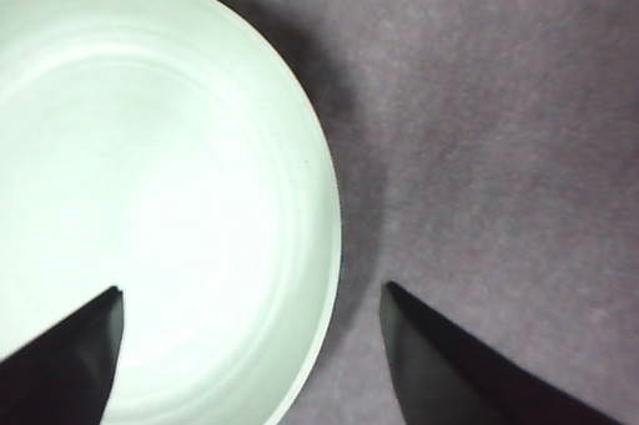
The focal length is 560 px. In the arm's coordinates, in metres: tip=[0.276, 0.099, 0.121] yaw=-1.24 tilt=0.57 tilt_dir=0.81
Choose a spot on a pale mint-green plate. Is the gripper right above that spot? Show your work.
Pale mint-green plate: at (90, 208)
Going straight down, the gripper lands at: (313, 279)
Gap right in the image ≈ -0.096 m
Gap up in the image ≈ 0.026 m
Image right, in the arm's axes = (cos(yaw), sin(yaw)) = (cos(-1.24), sin(-1.24)) = (0.325, -0.946)
Image up, in the arm's axes = (-sin(yaw), cos(yaw)) = (0.946, 0.325)
Move = gap right × image right + gap up × image up = -0.096 × (0.325, -0.946) + 0.026 × (0.946, 0.325) = (-0.007, 0.099) m
Goal = tip + move = (0.276, 0.099) + (-0.007, 0.099) = (0.269, 0.198) m
Length of the move = √((-0.007)² + 0.099²) = 0.099 m
Lined up (within 0.02 m)? 0.099 ≥ 0.02, so no
